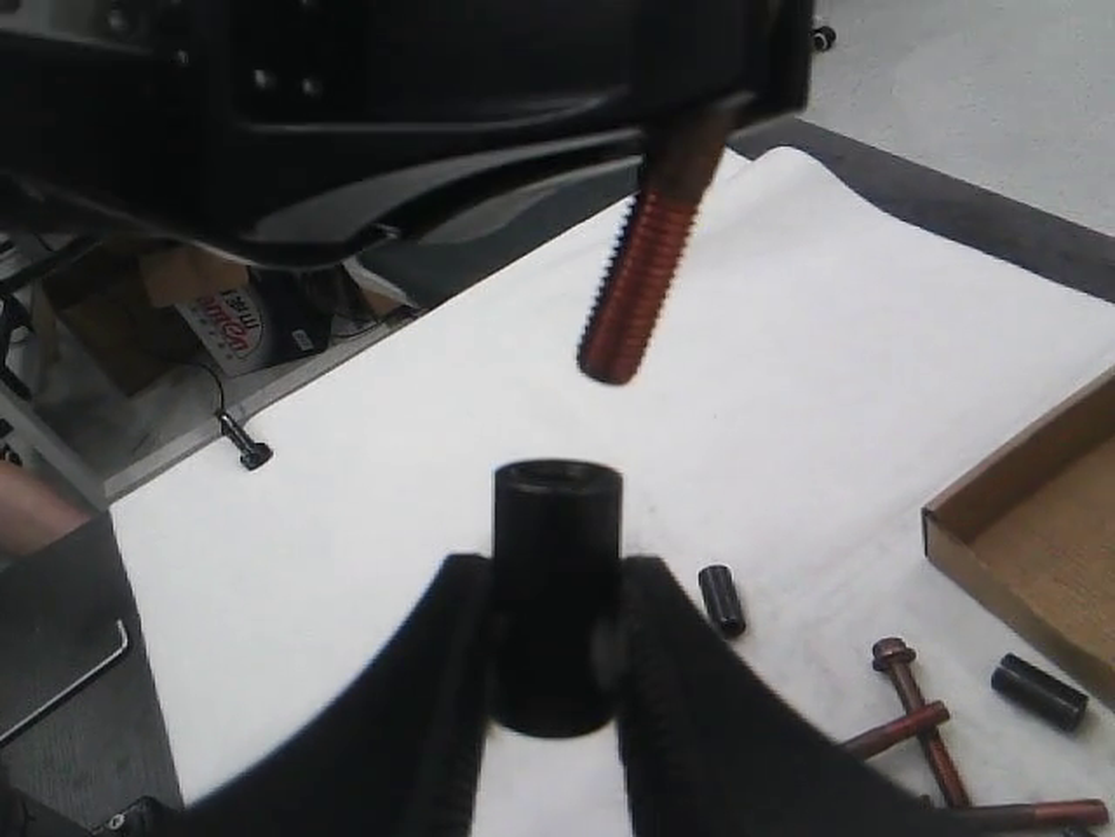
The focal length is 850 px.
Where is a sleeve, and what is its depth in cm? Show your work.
Pixel: (560, 508)
Edge pixels: (550, 736), (559, 459)
Span in the image = sqrt((559 - 550)^2 + (736 - 459)^2) = 277 px
Actual span ≈ 3.5 cm
Distance from the camera = focal length * actual span / span in the image = 850 * 3.5 / 277 = 10.7 cm
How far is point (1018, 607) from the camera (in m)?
0.38
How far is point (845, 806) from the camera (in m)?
0.06
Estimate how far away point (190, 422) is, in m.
2.10
